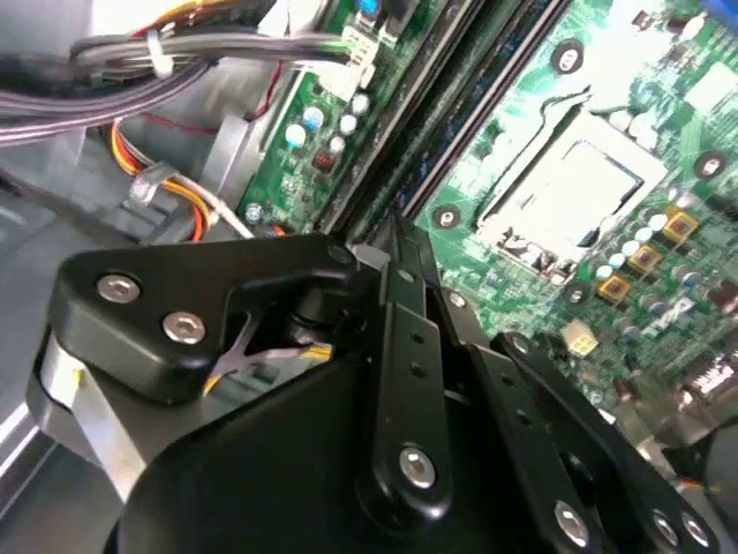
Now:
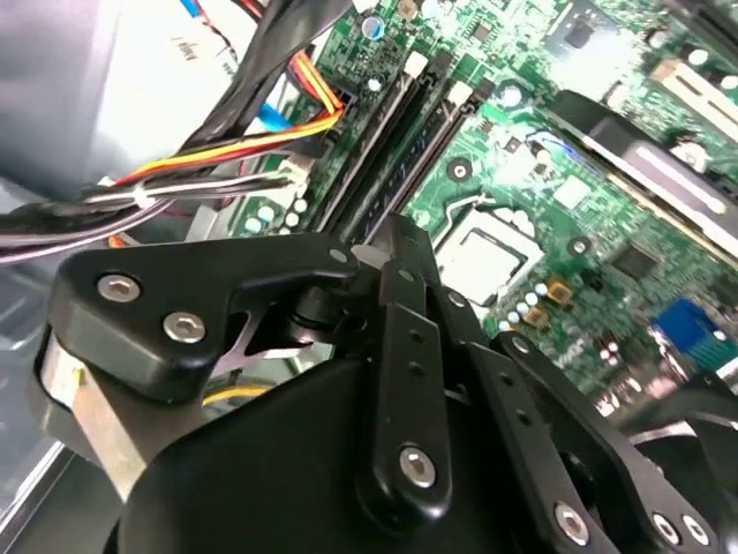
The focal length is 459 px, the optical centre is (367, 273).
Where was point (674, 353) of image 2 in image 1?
out of view
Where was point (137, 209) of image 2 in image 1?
[152, 78]
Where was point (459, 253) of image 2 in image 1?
[558, 173]
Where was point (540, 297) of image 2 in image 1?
[653, 232]
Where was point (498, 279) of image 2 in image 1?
[604, 209]
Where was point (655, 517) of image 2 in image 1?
on the gripper
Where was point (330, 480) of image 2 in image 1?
on the gripper
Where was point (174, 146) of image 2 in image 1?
hidden
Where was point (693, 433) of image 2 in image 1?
out of view
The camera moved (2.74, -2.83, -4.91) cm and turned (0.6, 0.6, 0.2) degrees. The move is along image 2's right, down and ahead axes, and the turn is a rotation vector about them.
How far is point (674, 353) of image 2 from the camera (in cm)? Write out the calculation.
Match in image 1: out of view, so can't triangulate
Depth ~ 24.2 cm
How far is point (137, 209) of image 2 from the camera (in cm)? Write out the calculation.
Match in image 1: (152, 78)
Lens distortion: small
With the camera's turn undone = (152, 78) rotated by (-0.6, -0.6, -0.2) degrees = (146, 83)
Parallax in y = 83 - 209 = -126 px
Pixels from centre = 83 - 273 = -190 px
Depth = (focal length * move down - pixels from centre * move ahead) / parallax = (459 * (-2.83) - (-190) * (-4.91)) / (-126) = (-1298.97 - 932.9) / (-126) = -2231.87 / (-126) = 17.7 cm
